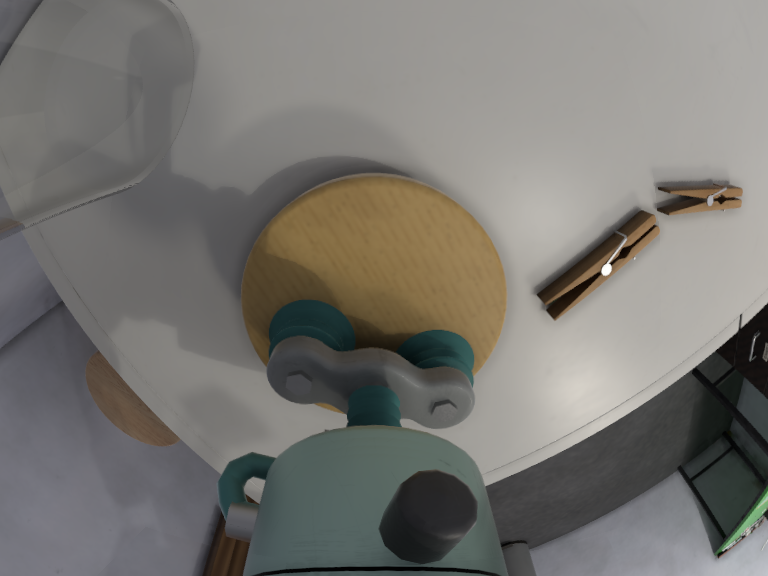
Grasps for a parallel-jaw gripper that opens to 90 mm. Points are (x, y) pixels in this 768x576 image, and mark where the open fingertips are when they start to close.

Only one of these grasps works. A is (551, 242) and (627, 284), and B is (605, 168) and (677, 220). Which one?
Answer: A

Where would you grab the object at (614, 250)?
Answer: [[585, 232], [610, 287]]

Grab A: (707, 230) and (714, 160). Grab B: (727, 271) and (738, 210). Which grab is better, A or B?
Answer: A

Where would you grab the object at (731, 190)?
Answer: [[698, 227], [702, 165]]

